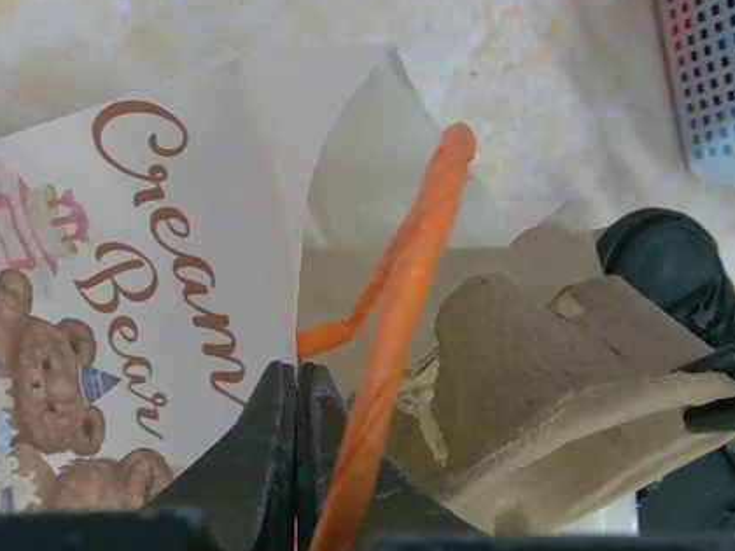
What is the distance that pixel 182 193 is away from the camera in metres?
0.185

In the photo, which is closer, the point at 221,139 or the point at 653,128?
the point at 221,139

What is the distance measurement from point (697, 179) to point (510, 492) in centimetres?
47.1

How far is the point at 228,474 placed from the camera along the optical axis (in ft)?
0.292

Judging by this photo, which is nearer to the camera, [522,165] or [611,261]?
[611,261]

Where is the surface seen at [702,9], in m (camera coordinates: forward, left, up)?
(0.486, -0.205, 0.164)

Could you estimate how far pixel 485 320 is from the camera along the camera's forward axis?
16.4 centimetres

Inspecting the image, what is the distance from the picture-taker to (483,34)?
0.480 meters

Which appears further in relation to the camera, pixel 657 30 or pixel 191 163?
pixel 657 30

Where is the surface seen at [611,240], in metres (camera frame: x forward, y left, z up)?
(0.399, -0.123, 0.018)

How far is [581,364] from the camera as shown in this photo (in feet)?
0.516

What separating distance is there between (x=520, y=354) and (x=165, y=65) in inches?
11.92

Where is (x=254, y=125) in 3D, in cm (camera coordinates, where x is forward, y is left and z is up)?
(16.9, 2.6, 3.4)

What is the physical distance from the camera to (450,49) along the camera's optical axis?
18.50 inches

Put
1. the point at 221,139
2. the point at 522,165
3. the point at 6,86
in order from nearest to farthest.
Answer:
the point at 221,139 < the point at 6,86 < the point at 522,165

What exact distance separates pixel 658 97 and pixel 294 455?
507mm

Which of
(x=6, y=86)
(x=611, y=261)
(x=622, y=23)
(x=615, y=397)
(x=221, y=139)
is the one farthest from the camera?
(x=622, y=23)

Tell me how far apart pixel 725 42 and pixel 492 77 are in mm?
140

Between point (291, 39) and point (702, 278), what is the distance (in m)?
0.255

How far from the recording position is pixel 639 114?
1.747ft

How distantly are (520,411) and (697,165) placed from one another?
1.449 feet

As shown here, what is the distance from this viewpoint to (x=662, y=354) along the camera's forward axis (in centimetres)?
17.4

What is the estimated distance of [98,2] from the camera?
38.0 centimetres
